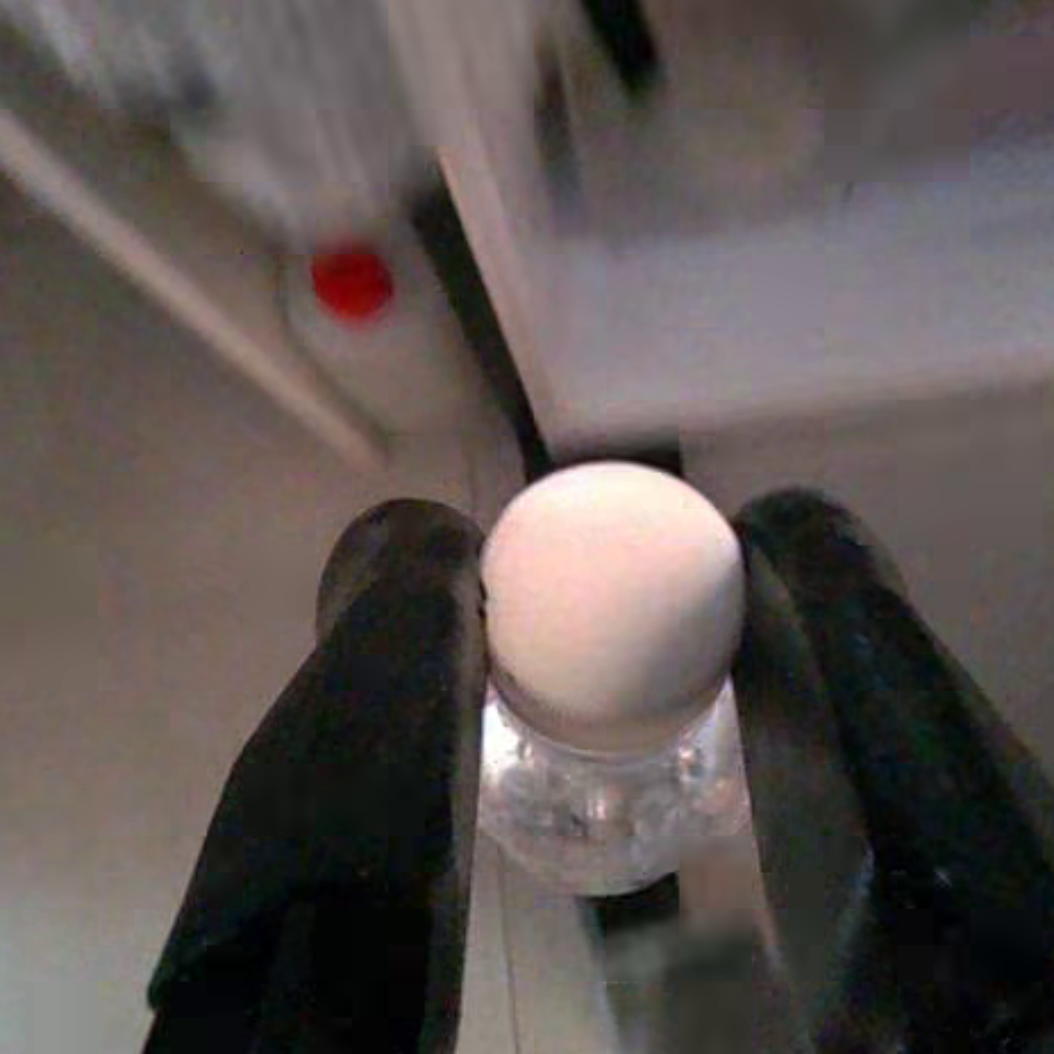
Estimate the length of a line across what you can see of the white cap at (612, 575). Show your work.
True size ≈ 2.8 cm
Edge pixels: (612, 464), (612, 750)
Size in the image = 750 - 464 = 286 px
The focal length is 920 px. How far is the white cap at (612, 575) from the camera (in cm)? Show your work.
Depth = focal length · true size / size in the image = 920 · 2.8 / 286 = 9.0 cm
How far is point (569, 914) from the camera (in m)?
0.623
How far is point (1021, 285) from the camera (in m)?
0.583
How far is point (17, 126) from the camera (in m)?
0.292
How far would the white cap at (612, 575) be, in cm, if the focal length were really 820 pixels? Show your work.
Depth = focal length · true size / size in the image = 820 · 2.8 / 286 = 8.0 cm
